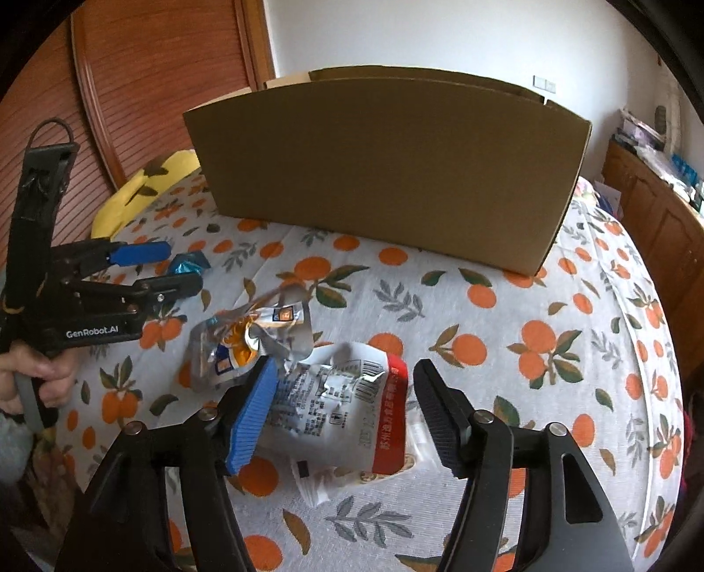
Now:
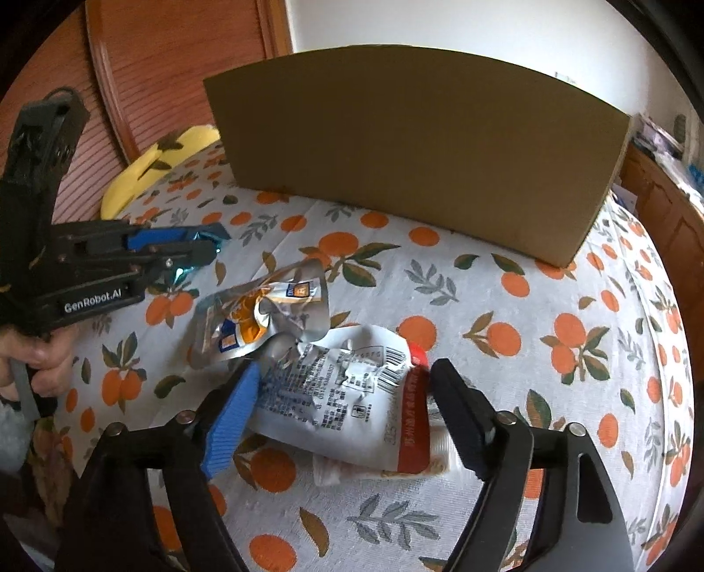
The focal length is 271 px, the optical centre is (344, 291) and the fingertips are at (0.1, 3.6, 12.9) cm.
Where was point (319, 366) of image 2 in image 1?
[302, 381]
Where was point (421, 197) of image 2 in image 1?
[388, 220]
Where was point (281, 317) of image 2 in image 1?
[270, 340]
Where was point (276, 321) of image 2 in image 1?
[265, 344]
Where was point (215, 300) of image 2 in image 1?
[207, 327]
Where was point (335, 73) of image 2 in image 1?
[305, 105]
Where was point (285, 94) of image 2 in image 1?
[259, 128]
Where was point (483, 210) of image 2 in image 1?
[447, 227]
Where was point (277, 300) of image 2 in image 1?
[265, 325]
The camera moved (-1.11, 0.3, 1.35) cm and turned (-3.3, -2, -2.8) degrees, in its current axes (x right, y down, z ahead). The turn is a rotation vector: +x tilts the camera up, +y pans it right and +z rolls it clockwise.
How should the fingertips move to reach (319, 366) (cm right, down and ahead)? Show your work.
Same point in image 1: (302, 381)
Lens distortion: too large to triangulate
Estimated depth ≈ 10.2 cm
Right of the camera = (x - centre x) × depth / focal length = (319 - 344) × 10.2 / 271 = -0.9 cm
Down from the camera = (y - centre y) × depth / focal length = (366 - 291) × 10.2 / 271 = 2.8 cm
From the fingertips = (right, down, depth) - fingertips = (-0.9, 2.8, 10.2) - (0.1, 3.6, 12.9) = (-1.0, -0.8, -2.7) cm
Between the fingers? maybe
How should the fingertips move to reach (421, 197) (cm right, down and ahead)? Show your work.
Same point in image 1: (388, 220)
Lens distortion: too large to triangulate
Estimated depth ≈ 16.9 cm
Right of the camera ≈ 5.2 cm
Down from the camera ≈ -6.3 cm
From the fingertips = (right, down, depth) - fingertips = (5.2, -6.3, 16.9) - (0.1, 3.6, 12.9) = (5.1, -9.9, 4.0) cm
Between the fingers? no
